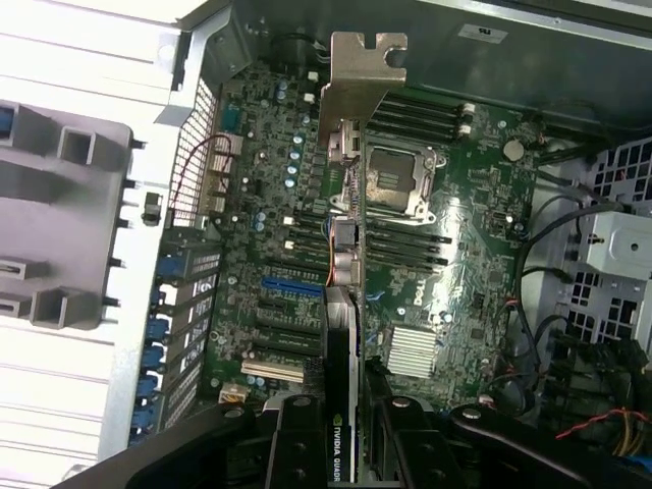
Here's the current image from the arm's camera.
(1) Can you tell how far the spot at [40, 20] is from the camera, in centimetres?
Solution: 39.0 cm
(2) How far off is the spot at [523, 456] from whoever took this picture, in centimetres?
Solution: 9.2 cm
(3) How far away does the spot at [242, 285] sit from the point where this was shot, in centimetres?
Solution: 38.4 cm
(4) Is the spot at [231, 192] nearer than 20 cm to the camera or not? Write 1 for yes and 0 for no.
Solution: 0
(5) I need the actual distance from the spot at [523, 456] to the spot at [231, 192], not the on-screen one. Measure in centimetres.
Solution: 33.0 cm
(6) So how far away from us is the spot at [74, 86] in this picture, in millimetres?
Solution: 392 mm
